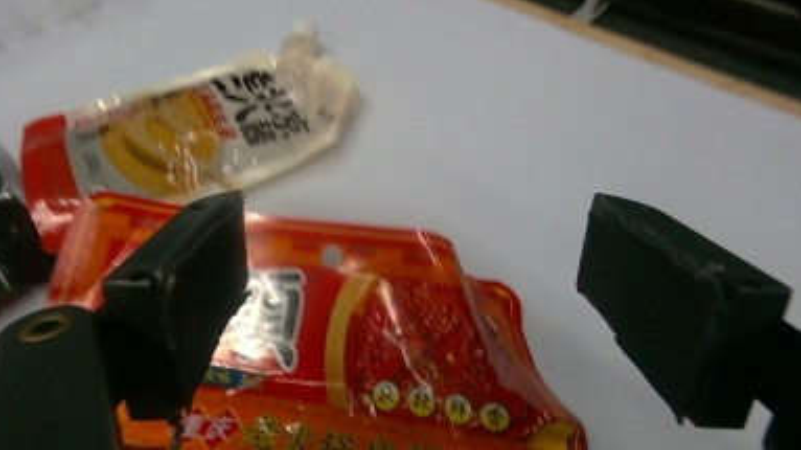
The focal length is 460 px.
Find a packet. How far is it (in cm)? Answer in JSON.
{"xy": [185, 141], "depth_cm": 21.0}
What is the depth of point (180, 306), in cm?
6.8
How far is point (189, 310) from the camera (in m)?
0.071
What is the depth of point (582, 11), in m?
1.445
